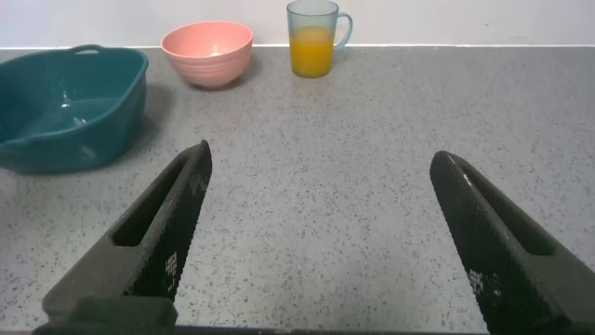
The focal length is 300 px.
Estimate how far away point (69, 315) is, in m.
0.059
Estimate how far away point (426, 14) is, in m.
0.593
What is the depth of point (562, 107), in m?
0.466
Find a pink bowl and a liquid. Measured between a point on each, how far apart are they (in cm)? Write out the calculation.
Pink bowl: at (207, 46), depth: about 54.6 cm
Liquid: at (310, 40), depth: about 48.7 cm
Gap across the image: about 18.5 cm
Depth gap = 54.6 - 48.7 = 5.9 cm
Total distance = sqrt(gap across the image^2 + depth gap^2) = sqrt(18.5^2 + 5.9^2) = 19.4 cm
